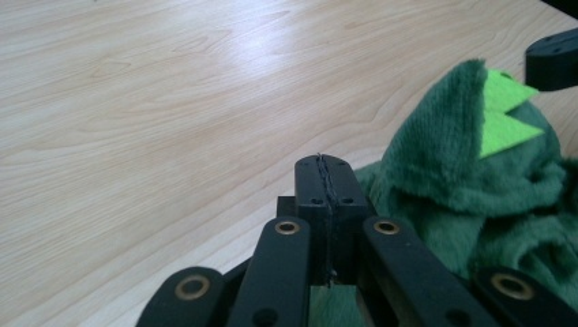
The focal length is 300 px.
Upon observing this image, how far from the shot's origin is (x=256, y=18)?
0.304 metres

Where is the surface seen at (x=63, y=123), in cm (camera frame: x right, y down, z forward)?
(-16.5, -3.0, 21.4)

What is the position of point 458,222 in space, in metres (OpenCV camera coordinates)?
(0.064, 0.022, 0.111)

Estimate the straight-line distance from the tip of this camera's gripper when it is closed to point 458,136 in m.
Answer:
0.064

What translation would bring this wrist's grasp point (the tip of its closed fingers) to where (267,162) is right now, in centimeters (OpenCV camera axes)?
(-2.5, -0.8, 9.9)

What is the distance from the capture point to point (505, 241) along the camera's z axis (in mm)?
121

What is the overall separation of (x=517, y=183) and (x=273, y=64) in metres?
0.206

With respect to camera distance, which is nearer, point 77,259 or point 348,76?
point 77,259

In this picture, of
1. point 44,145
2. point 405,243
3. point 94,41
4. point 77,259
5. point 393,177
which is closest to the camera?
point 405,243

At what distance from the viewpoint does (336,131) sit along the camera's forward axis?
0.769ft

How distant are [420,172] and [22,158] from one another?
0.243 metres

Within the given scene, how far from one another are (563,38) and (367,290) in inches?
7.00

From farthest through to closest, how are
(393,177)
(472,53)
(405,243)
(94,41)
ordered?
1. (472,53)
2. (94,41)
3. (393,177)
4. (405,243)

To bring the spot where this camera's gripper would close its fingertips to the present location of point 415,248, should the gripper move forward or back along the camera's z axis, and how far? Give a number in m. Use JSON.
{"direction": "back", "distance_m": 0.050}

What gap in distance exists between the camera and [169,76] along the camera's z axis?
0.817ft

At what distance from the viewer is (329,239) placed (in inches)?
3.03

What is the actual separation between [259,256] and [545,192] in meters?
0.141

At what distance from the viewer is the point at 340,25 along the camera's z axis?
312mm

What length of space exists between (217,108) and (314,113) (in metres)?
0.078

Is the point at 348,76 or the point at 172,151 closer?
the point at 172,151

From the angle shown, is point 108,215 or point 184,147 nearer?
point 108,215

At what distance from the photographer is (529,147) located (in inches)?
5.00

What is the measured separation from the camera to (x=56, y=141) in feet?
0.676

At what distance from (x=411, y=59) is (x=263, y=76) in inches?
5.89

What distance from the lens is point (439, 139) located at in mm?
112

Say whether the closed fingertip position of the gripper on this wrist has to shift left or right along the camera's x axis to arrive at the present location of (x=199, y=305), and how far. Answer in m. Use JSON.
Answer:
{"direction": "left", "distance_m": 0.026}

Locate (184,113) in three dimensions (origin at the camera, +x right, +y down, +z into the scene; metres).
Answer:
(-0.081, -0.039, 0.230)
